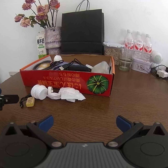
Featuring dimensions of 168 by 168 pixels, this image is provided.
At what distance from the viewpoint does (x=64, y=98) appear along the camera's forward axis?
0.753 feet

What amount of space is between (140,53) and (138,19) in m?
0.233

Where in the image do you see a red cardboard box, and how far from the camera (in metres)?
[72, 82], 0.272 metres

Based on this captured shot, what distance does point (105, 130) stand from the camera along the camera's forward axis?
0.171m

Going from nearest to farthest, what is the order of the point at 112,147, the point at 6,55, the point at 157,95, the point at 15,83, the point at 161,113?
the point at 112,147 < the point at 161,113 < the point at 157,95 < the point at 15,83 < the point at 6,55

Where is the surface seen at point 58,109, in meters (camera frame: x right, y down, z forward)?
(-0.064, 0.063, 0.226)

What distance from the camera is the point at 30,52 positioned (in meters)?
0.795

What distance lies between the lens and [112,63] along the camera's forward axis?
0.315m

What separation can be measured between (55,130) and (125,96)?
0.212 meters

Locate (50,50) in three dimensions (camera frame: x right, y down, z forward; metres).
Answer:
(-0.226, -0.234, 0.606)

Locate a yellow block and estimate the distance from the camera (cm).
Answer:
[30, 102], 23.2 cm

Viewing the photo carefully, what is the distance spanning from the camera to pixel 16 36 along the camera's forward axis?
2.472 ft

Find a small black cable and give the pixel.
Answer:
(23, 99)

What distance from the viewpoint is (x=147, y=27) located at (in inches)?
17.15

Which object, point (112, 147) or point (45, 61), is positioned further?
point (45, 61)

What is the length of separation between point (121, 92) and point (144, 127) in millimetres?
224

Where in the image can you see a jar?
[125, 60]

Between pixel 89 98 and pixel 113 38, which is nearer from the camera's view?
pixel 89 98

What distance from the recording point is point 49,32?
528 millimetres

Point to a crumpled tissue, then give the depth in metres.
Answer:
(70,95), 0.242 metres

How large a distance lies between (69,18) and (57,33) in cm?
12.4

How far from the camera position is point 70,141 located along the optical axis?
0.151 metres
